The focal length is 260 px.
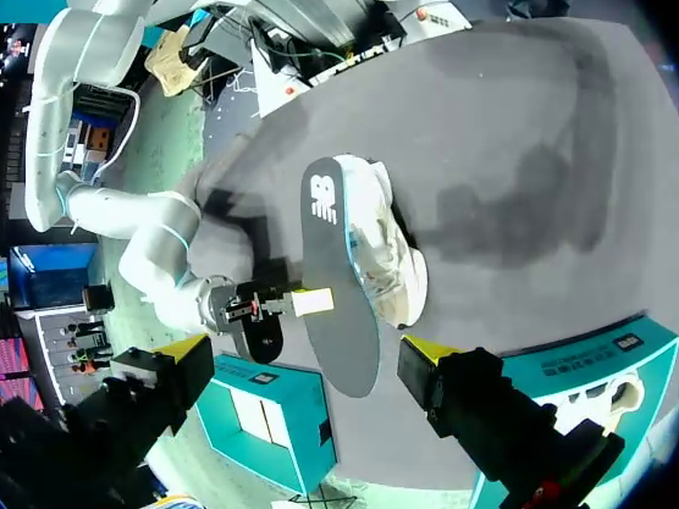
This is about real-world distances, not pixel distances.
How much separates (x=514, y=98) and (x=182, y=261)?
0.64m

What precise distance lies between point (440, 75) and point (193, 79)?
2.29 metres

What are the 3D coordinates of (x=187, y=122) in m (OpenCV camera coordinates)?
(-1.507, -1.334, 2.027)

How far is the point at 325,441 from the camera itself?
49.2 cm

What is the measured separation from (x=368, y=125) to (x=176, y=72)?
2195 millimetres

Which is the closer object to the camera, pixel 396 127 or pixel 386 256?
pixel 386 256

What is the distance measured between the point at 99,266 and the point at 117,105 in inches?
137.56

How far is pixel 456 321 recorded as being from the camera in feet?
1.29

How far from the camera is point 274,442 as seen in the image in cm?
61.1

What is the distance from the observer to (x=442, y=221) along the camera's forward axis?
0.40 metres

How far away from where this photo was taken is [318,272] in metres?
0.27

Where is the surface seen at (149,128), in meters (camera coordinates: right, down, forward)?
(-2.592, -1.746, 2.544)

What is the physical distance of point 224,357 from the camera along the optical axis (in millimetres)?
658

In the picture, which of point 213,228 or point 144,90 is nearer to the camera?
point 213,228

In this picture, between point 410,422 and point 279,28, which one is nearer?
point 410,422

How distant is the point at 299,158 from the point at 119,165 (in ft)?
16.15

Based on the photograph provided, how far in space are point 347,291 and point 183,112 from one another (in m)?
2.90

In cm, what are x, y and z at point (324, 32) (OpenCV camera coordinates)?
(-2.8, -68.9, 58.2)

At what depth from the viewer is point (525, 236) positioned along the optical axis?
13.12 inches

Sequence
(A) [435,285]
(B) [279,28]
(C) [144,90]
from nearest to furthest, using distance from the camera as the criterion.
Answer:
(A) [435,285] → (B) [279,28] → (C) [144,90]

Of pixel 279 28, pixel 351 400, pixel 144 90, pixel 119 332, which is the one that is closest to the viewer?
pixel 351 400

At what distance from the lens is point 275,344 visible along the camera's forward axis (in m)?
0.33

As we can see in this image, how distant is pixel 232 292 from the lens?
0.30 m
